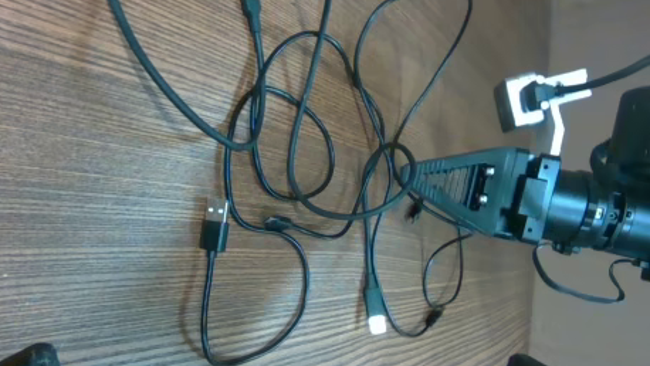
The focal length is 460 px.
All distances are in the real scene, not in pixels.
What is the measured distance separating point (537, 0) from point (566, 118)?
0.214 meters

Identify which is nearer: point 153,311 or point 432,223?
point 153,311

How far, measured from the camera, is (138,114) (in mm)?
218

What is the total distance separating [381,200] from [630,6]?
72.3cm

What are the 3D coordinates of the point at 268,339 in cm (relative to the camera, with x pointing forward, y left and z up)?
(29.5, 3.7, -10.3)

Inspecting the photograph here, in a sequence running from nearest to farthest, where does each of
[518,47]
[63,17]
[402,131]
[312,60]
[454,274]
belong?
[63,17] → [312,60] → [402,131] → [454,274] → [518,47]

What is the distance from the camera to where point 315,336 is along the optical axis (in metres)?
0.335

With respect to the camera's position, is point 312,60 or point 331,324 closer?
point 312,60

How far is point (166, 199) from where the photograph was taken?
0.231 m

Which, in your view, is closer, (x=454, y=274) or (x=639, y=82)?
(x=454, y=274)

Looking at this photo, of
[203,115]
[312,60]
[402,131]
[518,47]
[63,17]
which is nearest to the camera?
[63,17]

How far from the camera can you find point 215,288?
10.13 inches

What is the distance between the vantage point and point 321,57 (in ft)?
1.107

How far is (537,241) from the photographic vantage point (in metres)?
0.333

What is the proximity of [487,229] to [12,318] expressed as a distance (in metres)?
0.299

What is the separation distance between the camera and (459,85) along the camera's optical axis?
0.548 metres

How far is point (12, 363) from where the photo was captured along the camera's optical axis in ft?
0.245

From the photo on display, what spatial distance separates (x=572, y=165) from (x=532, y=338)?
319 millimetres

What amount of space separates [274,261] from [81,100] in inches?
6.05

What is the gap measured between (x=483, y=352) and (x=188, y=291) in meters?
0.538

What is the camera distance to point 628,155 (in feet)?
1.174

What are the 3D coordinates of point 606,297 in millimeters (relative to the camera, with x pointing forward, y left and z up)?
(791, -468, -192)

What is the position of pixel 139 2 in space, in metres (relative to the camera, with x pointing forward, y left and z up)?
(0.219, 0.089, 0.087)
